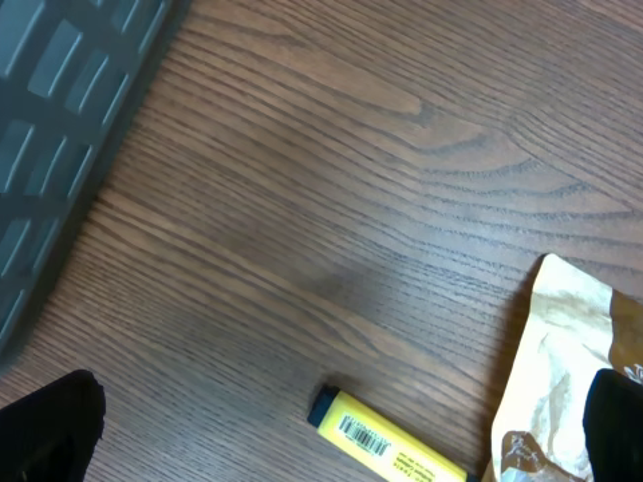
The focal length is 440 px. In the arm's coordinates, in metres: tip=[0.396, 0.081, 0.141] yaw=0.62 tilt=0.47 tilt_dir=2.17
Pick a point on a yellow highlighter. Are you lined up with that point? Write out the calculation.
Yellow highlighter: at (362, 433)
Going straight down, the gripper lands at: (331, 307)
Gap right in the picture ≈ 0.016 m
Gap up in the picture ≈ -0.063 m
Picture right, in the arm's axes = (cos(yaw), sin(yaw)) = (cos(0.62), sin(0.62)) = (0.814, 0.581)
Picture up, in the arm's axes = (-sin(yaw), cos(yaw)) = (-0.581, 0.814)
Move = gap right × picture right + gap up × picture up = 0.016 × (0.814, 0.581) + (-0.063) × (-0.581, 0.814) = (0.050, -0.042) m
New position = tip + move = (0.396, 0.081) + (0.050, -0.042) = (0.446, 0.039) m
Distance to move = √(0.050² + (-0.042)²) = 0.065 m
Lined up (within 0.02 m)? 0.065 ≥ 0.02, so no
